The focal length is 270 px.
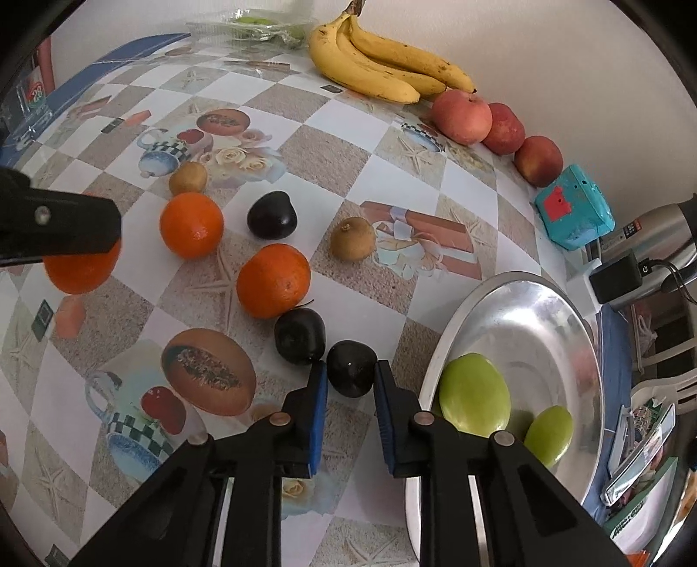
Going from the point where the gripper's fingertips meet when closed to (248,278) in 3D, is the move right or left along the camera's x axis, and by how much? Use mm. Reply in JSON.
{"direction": "left", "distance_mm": 43}

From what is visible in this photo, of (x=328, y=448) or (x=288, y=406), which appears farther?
(x=328, y=448)

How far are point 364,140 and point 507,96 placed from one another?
0.291 m

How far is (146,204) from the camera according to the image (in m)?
0.133

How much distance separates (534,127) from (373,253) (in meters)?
0.390

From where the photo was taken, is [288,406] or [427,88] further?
[427,88]

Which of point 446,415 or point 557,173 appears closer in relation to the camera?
point 446,415

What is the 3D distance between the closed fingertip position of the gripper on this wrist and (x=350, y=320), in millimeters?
31

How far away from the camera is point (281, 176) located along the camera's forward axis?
0.550 feet

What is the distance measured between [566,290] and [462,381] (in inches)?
9.05

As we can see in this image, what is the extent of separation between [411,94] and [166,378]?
337 millimetres

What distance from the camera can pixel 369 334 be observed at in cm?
14.7

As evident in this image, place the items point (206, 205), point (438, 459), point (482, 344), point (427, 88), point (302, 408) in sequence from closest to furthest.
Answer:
point (438, 459) → point (302, 408) → point (206, 205) → point (482, 344) → point (427, 88)

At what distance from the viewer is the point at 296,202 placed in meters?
0.163

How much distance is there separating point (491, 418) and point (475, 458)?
64mm

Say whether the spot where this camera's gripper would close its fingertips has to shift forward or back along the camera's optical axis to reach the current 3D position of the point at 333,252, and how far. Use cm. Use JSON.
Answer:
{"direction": "forward", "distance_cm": 1.9}

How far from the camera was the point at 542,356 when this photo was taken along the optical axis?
180 millimetres

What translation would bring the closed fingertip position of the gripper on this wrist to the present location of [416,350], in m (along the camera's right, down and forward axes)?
(0.040, -0.007, 0.023)

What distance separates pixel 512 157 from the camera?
1.007 ft

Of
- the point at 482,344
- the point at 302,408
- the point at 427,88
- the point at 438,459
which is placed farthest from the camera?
the point at 427,88

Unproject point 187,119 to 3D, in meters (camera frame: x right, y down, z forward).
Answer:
(-0.143, -0.161, 0.166)

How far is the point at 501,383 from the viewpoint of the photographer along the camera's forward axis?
4.82 inches

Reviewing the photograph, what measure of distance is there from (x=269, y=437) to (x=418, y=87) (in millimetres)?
364

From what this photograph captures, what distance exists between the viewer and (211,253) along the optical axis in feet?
0.448

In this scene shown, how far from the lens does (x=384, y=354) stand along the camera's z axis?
145 millimetres

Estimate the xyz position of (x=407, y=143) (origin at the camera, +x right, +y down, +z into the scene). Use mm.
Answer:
(58, -150, 220)

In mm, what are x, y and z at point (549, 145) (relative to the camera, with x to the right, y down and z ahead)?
(281, -216, 244)
